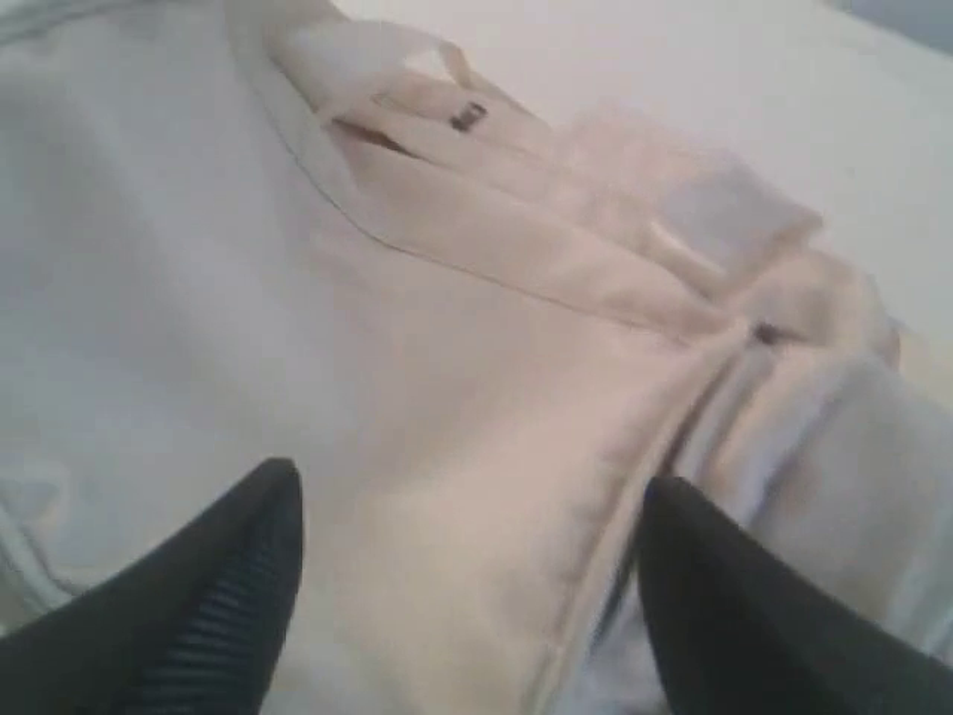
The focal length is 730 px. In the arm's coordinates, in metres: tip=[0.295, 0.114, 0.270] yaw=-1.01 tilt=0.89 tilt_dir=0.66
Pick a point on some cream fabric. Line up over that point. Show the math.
Cream fabric: at (560, 289)
Where the gripper would land: (527, 673)
Offset right in the image ≈ 0.023 m
Offset up in the image ≈ 0.159 m
Image right, in the arm's axes = (cos(yaw), sin(yaw)) = (cos(-1.01), sin(-1.01)) = (0.532, -0.847)
Image up, in the arm's axes = (-sin(yaw), cos(yaw)) = (0.847, 0.532)
Move = offset right × image right + offset up × image up = 0.023 × (0.532, -0.847) + 0.159 × (0.847, 0.532) = (0.147, 0.065) m
Target = tip + move = (0.295, 0.114) + (0.147, 0.065) = (0.442, 0.179) m
Distance to move = √(0.147² + 0.065²) = 0.161 m
Lined up before moving (within 0.02 m)? 0.161 ≥ 0.02, so no
